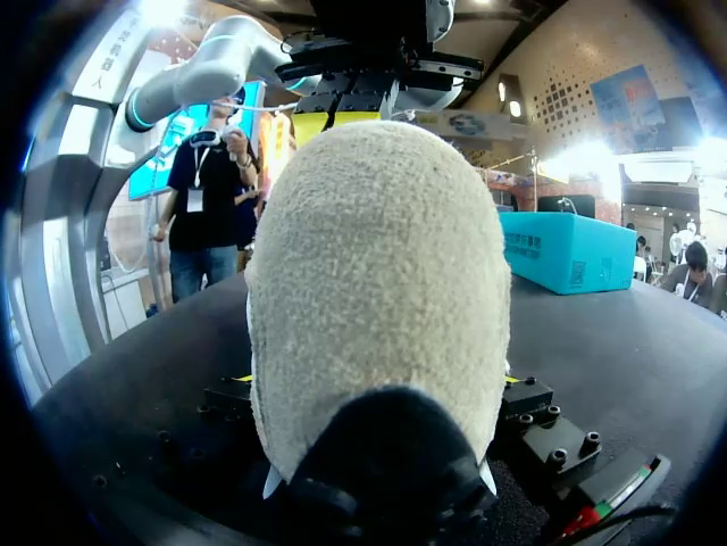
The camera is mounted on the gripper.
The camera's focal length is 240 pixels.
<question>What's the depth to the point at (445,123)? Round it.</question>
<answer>535 cm.</answer>
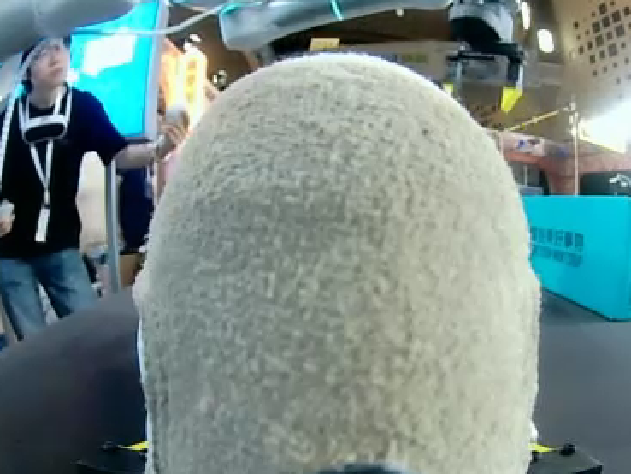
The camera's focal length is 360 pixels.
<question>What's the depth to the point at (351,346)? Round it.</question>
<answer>4 cm.</answer>
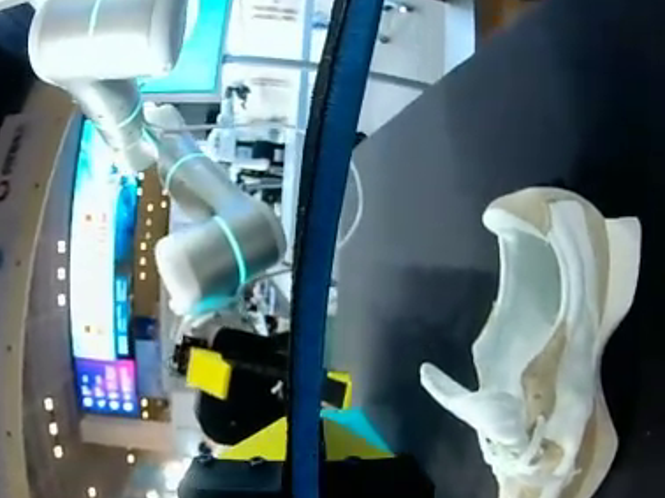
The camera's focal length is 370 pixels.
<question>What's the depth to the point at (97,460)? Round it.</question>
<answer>491 cm.</answer>
